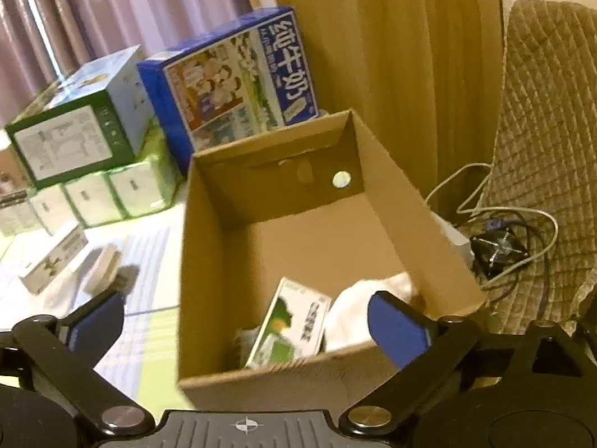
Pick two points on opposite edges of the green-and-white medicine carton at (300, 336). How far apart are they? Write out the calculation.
True span ≈ 5.8 cm
Endpoints: (262, 321), (321, 345)
Span in the image = sqrt((321 - 262)^2 + (345 - 321)^2) = 64 px
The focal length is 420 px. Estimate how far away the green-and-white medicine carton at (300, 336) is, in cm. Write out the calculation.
Depth = focal length * true span / span in the image = 420 * 5.8 / 64 = 38.1 cm
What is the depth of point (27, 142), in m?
0.616
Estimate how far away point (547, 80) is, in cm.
59.8
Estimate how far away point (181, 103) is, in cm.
61.8
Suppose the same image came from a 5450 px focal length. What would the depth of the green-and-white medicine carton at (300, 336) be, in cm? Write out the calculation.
Depth = focal length * true span / span in the image = 5450 * 5.8 / 64 = 493.9 cm
